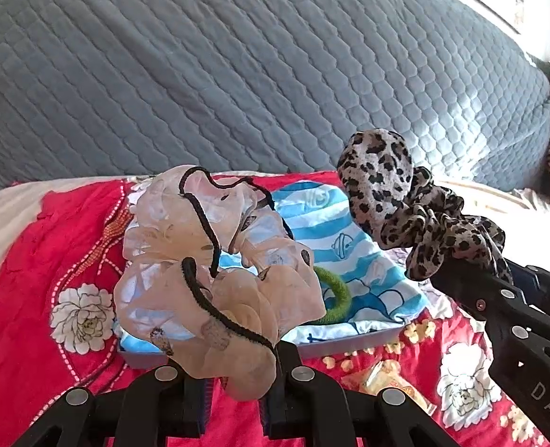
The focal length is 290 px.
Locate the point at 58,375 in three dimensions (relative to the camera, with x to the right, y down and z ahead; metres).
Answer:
(-0.219, 0.156, 0.209)

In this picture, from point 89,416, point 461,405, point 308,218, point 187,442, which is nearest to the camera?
point 89,416

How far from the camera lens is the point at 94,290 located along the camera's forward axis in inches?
12.02

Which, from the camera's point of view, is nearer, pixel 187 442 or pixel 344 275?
pixel 187 442

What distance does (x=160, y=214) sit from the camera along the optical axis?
9.7 centimetres

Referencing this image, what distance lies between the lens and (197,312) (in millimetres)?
74

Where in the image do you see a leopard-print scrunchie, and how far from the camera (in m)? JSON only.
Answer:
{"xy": [394, 201], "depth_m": 0.125}

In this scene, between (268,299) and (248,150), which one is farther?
(248,150)

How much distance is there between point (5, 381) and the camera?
0.173 m

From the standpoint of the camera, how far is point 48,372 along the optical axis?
20.6cm

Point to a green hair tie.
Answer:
(337, 296)

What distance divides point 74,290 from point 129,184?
0.834ft

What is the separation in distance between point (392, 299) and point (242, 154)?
442 millimetres

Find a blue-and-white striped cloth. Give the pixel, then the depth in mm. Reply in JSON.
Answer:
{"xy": [342, 243], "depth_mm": 412}

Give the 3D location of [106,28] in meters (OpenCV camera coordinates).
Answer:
(-0.319, -0.404, 0.419)

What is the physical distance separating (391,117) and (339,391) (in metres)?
0.724

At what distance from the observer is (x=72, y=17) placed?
0.379 metres

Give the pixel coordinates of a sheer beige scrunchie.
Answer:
(195, 258)

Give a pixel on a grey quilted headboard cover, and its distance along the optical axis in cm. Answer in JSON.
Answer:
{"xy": [242, 59], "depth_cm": 52.7}

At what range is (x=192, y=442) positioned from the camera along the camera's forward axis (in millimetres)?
198

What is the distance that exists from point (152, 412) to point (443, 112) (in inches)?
34.70

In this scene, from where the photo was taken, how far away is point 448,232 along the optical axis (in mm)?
110

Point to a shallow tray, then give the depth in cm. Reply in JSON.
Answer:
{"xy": [337, 345], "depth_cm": 27.7}
